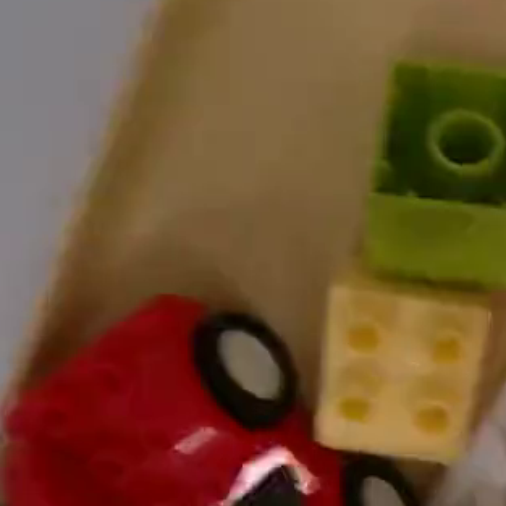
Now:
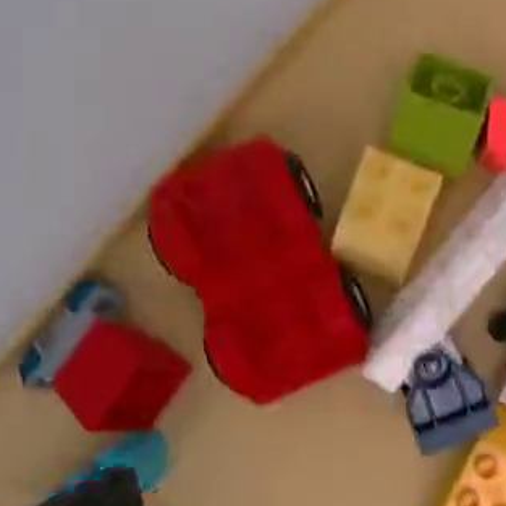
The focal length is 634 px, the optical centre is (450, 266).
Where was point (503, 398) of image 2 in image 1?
out of view
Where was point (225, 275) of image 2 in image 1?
out of view
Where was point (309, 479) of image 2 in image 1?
out of view
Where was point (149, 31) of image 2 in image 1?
out of view
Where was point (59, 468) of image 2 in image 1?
out of view
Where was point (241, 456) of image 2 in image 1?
out of view
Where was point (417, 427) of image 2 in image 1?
out of view
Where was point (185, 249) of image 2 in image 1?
out of view
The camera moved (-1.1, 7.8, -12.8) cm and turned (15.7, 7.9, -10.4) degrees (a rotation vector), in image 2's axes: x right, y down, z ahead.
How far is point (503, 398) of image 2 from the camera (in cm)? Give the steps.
Match in image 1: out of view, so can't triangulate
Depth by eye ≈ 26.1 cm
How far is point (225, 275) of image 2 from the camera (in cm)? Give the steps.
Match in image 1: out of view, so can't triangulate
Depth by eye ≈ 23.7 cm
